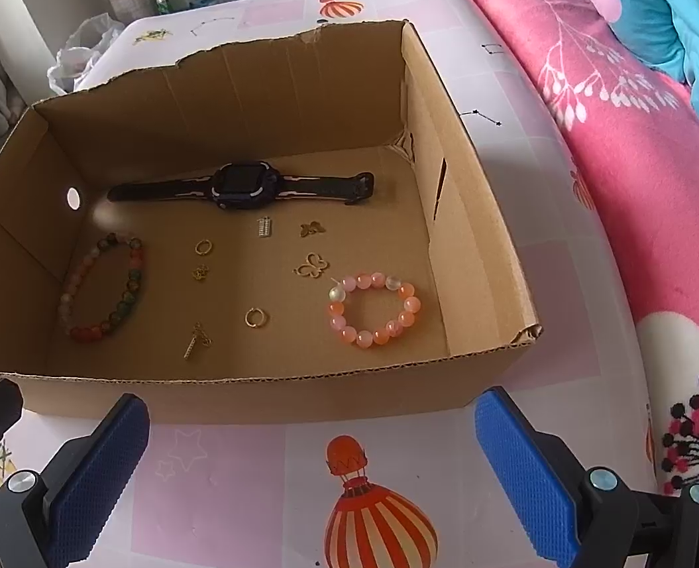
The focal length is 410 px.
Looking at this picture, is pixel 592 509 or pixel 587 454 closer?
pixel 592 509

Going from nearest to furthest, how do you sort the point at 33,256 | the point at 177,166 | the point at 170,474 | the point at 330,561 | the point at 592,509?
the point at 592,509 → the point at 330,561 → the point at 170,474 → the point at 33,256 → the point at 177,166

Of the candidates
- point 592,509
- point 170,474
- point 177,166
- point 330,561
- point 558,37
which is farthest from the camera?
point 558,37

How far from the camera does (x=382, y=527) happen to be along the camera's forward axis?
0.19m

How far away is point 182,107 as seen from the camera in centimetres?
26.4

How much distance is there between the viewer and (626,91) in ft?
1.02

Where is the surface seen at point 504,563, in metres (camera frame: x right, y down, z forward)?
(0.090, 0.152, 0.174)

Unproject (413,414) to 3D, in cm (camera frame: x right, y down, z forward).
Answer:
(3.7, 7.3, 22.1)

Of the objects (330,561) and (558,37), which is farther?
(558,37)

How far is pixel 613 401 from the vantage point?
0.689 feet

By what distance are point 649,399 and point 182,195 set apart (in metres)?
0.38

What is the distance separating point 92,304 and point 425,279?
24.1 cm

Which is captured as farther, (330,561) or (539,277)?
(539,277)

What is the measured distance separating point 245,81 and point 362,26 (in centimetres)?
9.1

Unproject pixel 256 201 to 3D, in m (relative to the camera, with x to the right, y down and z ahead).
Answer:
(-0.067, -0.060, 0.286)

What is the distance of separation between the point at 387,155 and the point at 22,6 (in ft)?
5.55

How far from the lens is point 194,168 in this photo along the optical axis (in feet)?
1.04

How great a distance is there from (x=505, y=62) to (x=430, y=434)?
36.4 centimetres

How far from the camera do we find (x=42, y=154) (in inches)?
9.64

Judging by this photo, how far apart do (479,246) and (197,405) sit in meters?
0.14

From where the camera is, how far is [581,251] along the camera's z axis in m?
0.26

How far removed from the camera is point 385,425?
0.718ft

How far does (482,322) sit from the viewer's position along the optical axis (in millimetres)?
170
